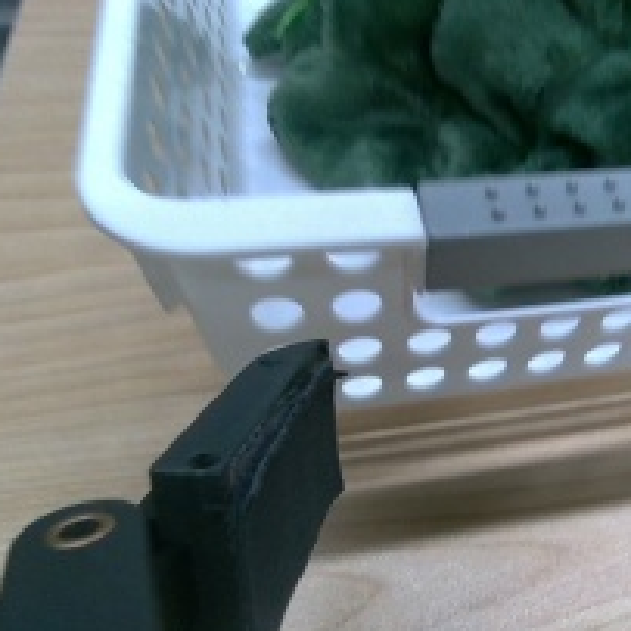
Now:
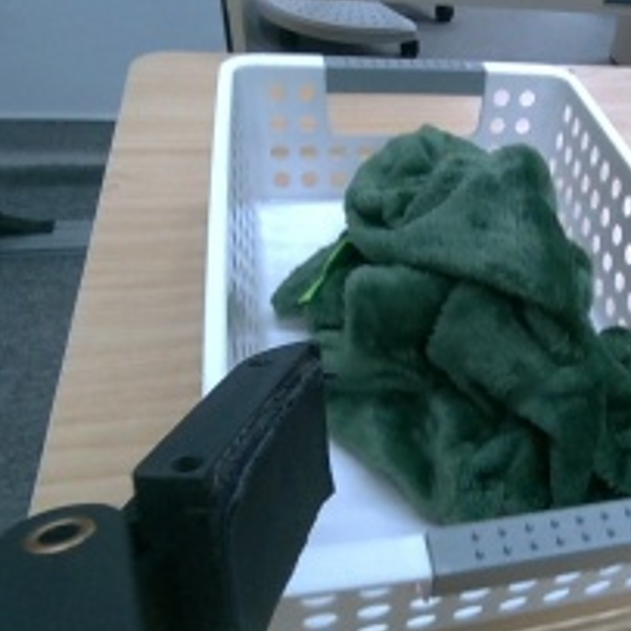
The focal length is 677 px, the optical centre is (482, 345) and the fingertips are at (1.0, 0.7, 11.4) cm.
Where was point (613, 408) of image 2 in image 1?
out of view
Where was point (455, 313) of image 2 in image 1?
out of view
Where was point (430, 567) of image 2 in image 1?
[423, 230]
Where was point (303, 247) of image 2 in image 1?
out of view
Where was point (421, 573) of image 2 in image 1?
[411, 235]
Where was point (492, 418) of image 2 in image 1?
[519, 146]
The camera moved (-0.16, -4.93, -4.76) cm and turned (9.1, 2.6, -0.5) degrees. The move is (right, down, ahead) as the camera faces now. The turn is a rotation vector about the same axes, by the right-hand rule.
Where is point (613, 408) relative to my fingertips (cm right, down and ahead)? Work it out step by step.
Match in image 1: out of view, so can't triangulate
Depth ≈ 24.6 cm
Right of the camera = (x - centre x) · depth / focal length = (613 - 482) · 24.6 / 677 = 4.8 cm
Down from the camera = (y - centre y) · depth / focal length = (408 - 345) · 24.6 / 677 = 2.3 cm
From the fingertips = (right, down, depth) - fingertips = (4.8, 2.3, 24.6) - (1.0, 0.7, 11.4) = (3.8, 1.6, 13.2) cm
Between the fingers? no
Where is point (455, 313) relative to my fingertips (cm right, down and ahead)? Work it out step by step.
Match in image 1: out of view, so can't triangulate
Depth ≈ 21.9 cm
Right of the camera = (x - centre x) · depth / focal length = (455 - 482) · 21.9 / 677 = -0.9 cm
Down from the camera = (y - centre y) · depth / focal length = (313 - 345) · 21.9 / 677 = -1.0 cm
From the fingertips = (right, down, depth) - fingertips = (-0.9, -1.0, 21.9) - (1.0, 0.7, 11.4) = (-1.9, -1.7, 10.5) cm
Between the fingers? no
